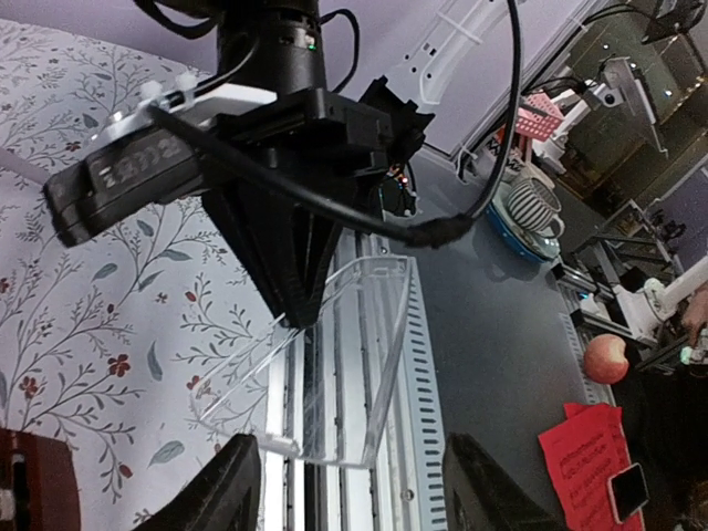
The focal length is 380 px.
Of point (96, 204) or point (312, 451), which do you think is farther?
point (312, 451)

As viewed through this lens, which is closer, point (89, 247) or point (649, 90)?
point (89, 247)

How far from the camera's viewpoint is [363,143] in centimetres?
15.1

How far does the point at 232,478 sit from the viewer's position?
0.071 metres

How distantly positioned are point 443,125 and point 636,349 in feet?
2.270

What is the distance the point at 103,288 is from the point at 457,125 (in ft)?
2.168

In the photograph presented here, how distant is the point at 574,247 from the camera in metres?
3.079

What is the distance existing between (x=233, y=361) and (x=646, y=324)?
2.972 ft

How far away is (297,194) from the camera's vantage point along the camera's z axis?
0.304 ft

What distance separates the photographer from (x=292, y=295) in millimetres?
174

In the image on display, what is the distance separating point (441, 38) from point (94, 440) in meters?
0.469

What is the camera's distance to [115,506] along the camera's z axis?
177mm

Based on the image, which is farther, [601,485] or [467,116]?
[467,116]

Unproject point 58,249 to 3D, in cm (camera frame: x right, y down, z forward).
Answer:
(-24.9, -1.0, 25.4)

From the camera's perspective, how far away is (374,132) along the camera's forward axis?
159 mm

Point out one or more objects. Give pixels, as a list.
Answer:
- dark red-brown metronome (33, 487)

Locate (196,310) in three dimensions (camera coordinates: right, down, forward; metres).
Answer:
(-0.129, 0.041, 0.296)

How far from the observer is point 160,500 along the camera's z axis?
0.196 metres
